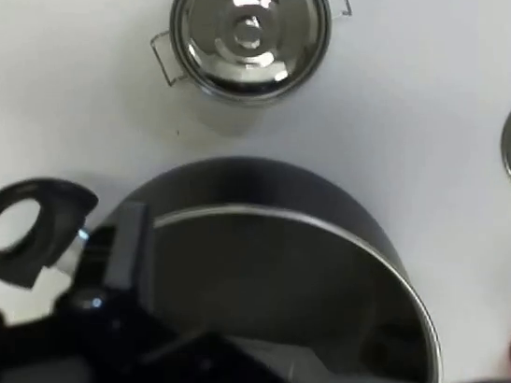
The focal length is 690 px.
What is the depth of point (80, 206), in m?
0.40
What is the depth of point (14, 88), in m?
0.50
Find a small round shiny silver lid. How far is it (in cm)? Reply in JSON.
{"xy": [251, 17], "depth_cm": 41.1}
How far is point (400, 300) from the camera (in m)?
0.43
